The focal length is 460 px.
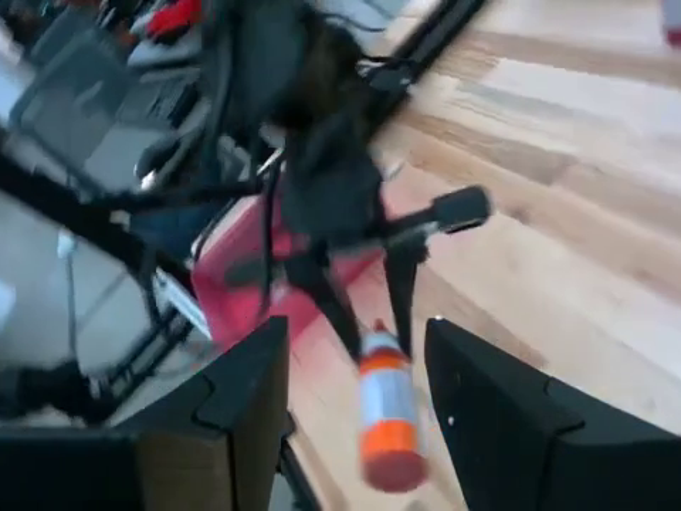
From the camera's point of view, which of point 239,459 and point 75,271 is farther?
point 75,271

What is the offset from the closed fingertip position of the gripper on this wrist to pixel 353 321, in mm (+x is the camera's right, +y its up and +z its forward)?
(4, -27, 214)

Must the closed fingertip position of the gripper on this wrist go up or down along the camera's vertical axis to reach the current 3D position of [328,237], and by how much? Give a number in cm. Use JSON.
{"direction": "up", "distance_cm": 3.1}

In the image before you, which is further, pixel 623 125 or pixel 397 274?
pixel 623 125

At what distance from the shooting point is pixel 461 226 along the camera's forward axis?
11.69 inches

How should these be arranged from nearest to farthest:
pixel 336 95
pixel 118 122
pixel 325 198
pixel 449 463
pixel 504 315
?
pixel 325 198 < pixel 336 95 < pixel 449 463 < pixel 504 315 < pixel 118 122

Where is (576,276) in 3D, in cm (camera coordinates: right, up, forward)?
(19.7, -1.7, 39.5)

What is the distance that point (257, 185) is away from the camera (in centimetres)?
62.5

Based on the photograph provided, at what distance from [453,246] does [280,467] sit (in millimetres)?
290

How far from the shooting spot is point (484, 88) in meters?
0.580

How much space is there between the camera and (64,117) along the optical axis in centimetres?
162.2

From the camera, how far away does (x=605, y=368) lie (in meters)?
0.348

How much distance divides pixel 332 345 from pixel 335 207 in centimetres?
27.5

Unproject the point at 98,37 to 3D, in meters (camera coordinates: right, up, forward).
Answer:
(-0.875, 0.787, 1.613)

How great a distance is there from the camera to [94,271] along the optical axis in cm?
346.6

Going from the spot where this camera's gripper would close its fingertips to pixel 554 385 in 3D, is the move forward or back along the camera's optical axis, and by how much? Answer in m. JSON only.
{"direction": "back", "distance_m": 0.037}

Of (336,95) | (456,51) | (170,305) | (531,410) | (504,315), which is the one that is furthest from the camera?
(170,305)

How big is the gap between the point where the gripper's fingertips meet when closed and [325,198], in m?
0.168

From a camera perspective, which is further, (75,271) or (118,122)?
(75,271)

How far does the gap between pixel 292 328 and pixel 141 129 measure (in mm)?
866

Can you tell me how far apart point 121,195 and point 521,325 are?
469 millimetres

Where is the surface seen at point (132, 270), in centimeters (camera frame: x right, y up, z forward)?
(-27.4, -2.0, 59.3)

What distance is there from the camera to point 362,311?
0.513 meters

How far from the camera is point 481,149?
0.530 m

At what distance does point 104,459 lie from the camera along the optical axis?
34 millimetres

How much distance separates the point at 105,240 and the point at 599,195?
54.2cm

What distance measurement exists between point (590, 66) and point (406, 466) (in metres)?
0.461
